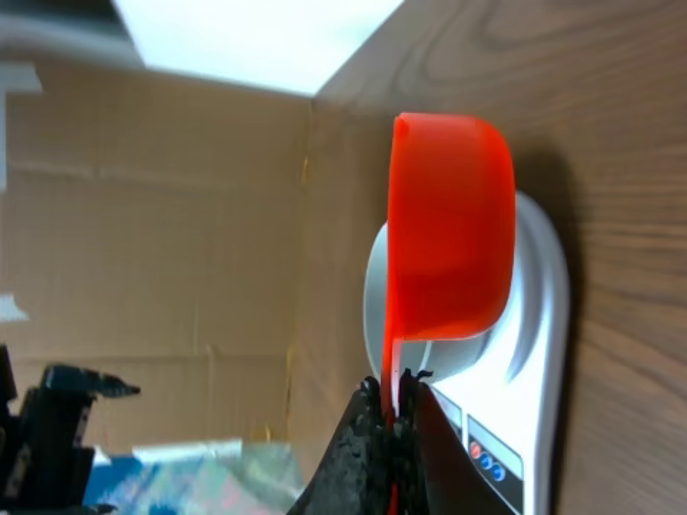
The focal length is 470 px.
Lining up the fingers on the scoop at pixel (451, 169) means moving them 16mm right and 45mm up.
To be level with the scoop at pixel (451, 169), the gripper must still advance 33mm.
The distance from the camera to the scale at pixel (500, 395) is 298mm.
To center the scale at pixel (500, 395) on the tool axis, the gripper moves 77mm right and 135mm down.
